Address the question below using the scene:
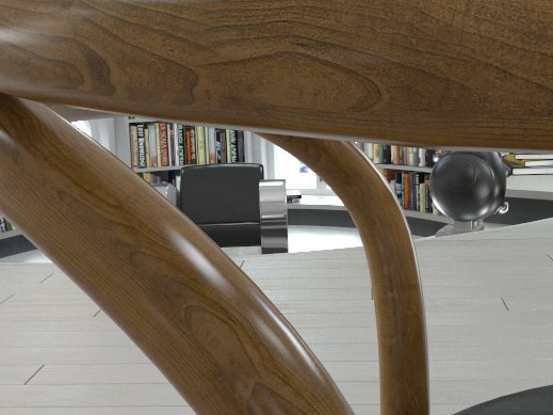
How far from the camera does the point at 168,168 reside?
7515 millimetres

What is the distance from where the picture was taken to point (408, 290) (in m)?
0.58

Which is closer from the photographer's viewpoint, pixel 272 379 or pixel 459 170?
pixel 272 379

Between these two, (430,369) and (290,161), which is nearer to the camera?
(430,369)

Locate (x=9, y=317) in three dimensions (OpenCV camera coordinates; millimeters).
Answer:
(-734, 301, 2618)

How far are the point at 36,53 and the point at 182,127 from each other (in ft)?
24.2

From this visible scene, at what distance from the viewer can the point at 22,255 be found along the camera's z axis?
6.83 meters

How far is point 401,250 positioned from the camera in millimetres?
579

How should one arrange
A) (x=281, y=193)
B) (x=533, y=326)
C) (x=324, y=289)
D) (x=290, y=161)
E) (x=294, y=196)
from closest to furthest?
1. (x=533, y=326)
2. (x=324, y=289)
3. (x=281, y=193)
4. (x=294, y=196)
5. (x=290, y=161)

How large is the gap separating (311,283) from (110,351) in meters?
0.77

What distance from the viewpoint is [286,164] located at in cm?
3042

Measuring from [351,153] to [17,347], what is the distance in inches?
76.2

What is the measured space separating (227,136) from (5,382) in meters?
5.57

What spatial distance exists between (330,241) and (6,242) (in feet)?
7.63

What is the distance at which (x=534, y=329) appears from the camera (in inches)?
91.2

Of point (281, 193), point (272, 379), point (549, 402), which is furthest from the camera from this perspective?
point (281, 193)

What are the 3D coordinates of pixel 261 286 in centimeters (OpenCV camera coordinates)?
(-4, 24, 284)

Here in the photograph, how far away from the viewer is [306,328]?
7.91ft

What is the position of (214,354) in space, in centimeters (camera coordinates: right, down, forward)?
(-1, 3, 22)

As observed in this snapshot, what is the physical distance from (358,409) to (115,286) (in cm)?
169

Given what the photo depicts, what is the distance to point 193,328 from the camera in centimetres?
22

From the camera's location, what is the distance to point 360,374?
6.72 ft
